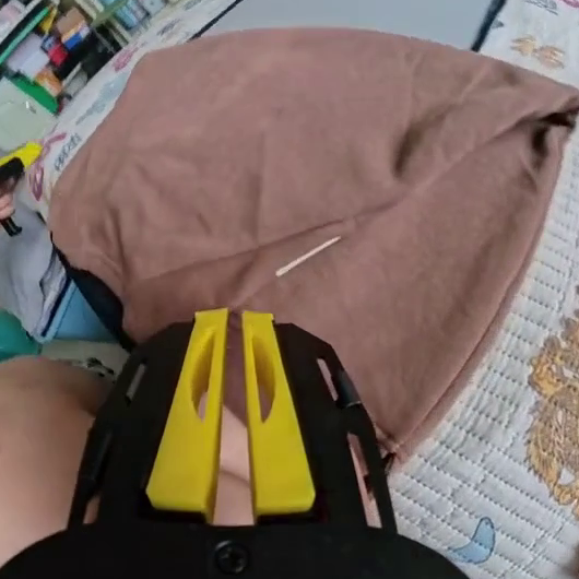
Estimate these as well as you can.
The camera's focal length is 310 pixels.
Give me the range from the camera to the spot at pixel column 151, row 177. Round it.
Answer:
13 in.
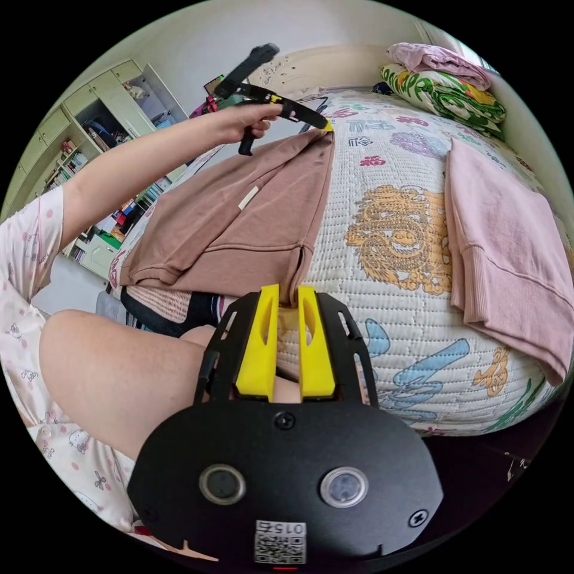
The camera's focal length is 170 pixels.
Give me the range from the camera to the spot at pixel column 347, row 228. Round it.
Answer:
8 in.
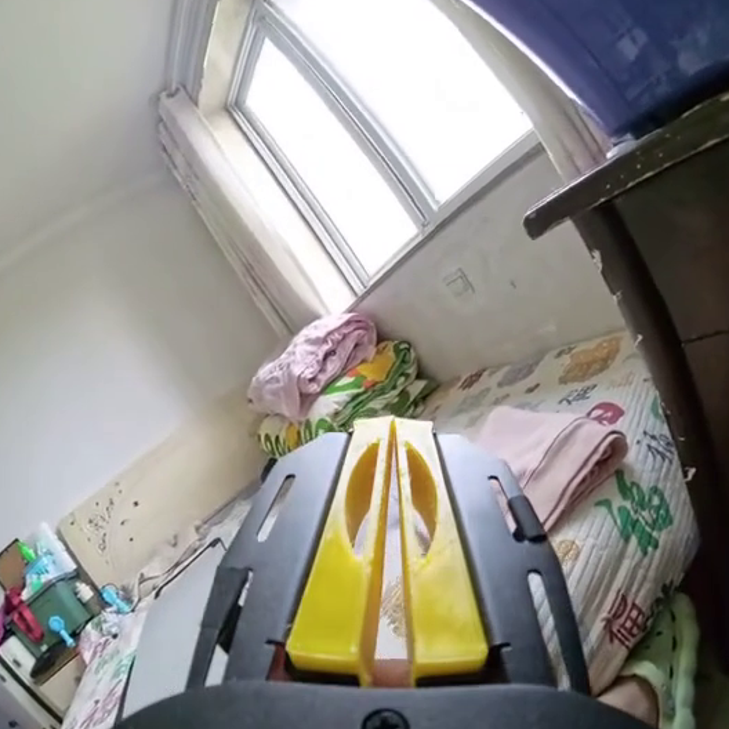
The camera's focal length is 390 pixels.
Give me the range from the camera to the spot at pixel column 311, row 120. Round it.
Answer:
72 in.
